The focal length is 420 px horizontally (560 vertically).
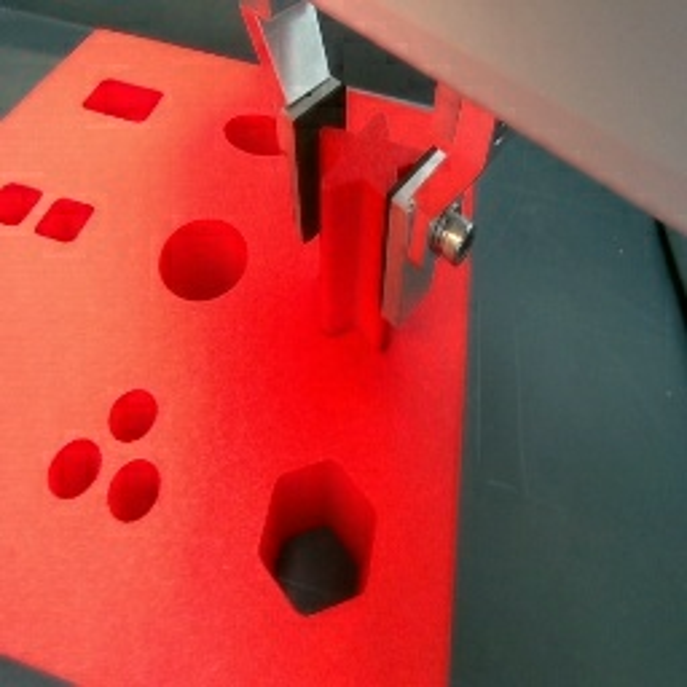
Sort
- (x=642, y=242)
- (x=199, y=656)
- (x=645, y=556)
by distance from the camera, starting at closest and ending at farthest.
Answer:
(x=199, y=656), (x=645, y=556), (x=642, y=242)

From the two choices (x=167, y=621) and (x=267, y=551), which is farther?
(x=267, y=551)

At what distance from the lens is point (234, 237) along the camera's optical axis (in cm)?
18.4

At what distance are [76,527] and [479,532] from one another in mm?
152

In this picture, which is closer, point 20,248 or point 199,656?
point 199,656

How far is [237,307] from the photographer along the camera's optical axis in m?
0.16

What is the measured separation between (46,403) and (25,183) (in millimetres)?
92

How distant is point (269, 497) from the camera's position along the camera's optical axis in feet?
0.42

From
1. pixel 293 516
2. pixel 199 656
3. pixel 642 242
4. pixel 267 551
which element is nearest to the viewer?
pixel 199 656

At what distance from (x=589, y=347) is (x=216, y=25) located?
0.32 metres

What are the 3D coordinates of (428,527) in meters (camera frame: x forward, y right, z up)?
(0.130, 0.029, -0.043)

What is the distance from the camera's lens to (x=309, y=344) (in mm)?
157

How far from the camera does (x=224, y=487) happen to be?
0.13 m

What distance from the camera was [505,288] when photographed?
0.25 m

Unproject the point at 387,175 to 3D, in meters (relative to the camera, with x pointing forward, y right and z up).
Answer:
(0.121, 0.015, 0.036)

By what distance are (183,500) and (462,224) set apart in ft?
0.33

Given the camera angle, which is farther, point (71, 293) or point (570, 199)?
point (570, 199)

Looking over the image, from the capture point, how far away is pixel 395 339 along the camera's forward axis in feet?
0.53

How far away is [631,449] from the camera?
0.21 metres

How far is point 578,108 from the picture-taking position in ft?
0.21

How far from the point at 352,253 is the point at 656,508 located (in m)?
0.17

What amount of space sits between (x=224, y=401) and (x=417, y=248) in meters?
0.07

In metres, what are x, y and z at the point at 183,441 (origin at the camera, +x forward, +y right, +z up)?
(0.135, -0.049, -0.024)
